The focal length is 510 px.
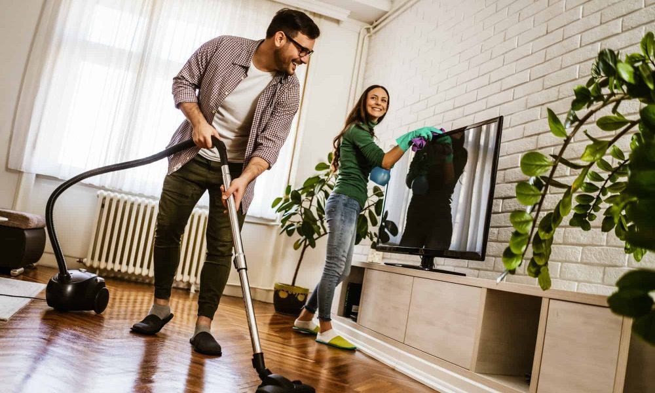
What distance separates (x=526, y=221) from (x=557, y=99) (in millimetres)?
2051

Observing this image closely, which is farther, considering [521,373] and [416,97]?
[416,97]

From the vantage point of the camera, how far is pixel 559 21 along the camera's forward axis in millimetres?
2506

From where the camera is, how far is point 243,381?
160cm

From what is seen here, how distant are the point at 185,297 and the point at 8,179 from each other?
1815mm

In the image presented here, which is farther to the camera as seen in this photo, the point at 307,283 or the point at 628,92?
the point at 307,283

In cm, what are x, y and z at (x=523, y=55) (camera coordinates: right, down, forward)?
(106, -76, 273)

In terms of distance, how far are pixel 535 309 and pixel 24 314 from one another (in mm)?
2103

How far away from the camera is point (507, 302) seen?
81.5 inches

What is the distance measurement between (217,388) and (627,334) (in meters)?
1.20

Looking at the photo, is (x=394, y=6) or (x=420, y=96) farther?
(x=394, y=6)

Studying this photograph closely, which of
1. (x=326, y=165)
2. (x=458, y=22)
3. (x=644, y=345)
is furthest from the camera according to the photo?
(x=326, y=165)

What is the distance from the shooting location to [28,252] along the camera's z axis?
3404mm

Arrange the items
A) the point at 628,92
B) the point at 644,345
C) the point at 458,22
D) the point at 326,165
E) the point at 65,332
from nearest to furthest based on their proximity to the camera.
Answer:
the point at 628,92 < the point at 644,345 < the point at 65,332 < the point at 458,22 < the point at 326,165

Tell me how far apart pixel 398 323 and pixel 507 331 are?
636 millimetres

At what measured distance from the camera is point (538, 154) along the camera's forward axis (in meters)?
0.66

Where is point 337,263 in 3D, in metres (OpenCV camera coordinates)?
(0.05, 0.36, 2.71)

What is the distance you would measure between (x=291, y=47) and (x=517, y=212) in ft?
5.20

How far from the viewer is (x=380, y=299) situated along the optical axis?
2.80m

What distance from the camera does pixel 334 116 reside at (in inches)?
194

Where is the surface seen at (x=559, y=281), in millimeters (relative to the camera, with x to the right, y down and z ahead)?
(1002, 369, 2182)

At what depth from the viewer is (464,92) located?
10.6 feet

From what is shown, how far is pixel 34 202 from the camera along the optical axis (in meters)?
4.20
